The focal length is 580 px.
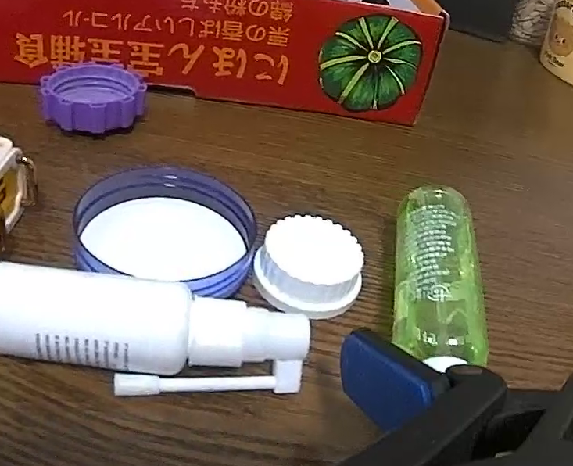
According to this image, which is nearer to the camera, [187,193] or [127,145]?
[187,193]

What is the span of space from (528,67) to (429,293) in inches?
16.22

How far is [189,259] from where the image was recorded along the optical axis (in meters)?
0.216

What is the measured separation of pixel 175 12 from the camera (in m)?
0.287

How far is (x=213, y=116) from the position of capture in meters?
0.312

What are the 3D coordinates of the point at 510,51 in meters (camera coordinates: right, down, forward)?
(0.231, -0.172, 0.533)

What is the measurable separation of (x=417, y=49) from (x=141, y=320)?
230 mm

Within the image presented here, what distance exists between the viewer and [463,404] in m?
0.085

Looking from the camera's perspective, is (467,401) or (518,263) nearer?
(467,401)

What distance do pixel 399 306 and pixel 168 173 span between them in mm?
109

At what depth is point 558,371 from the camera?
20.9 centimetres

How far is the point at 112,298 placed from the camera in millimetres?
159

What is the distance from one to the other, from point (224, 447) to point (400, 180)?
0.586ft

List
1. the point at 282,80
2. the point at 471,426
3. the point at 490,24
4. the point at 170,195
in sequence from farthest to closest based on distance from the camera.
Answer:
the point at 490,24, the point at 282,80, the point at 170,195, the point at 471,426

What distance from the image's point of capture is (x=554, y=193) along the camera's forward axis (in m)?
0.321

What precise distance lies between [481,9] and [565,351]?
42.4 centimetres

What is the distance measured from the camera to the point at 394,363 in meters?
0.114

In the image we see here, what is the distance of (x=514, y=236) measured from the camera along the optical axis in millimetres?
276

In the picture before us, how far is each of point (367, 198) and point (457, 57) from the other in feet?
0.896

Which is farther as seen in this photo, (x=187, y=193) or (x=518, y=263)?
(x=518, y=263)

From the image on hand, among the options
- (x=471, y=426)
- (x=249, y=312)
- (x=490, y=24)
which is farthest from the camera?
(x=490, y=24)

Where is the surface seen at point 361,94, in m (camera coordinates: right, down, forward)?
(0.045, -0.078, 0.329)

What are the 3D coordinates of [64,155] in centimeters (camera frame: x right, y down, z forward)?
(-10.4, -3.6, 25.8)
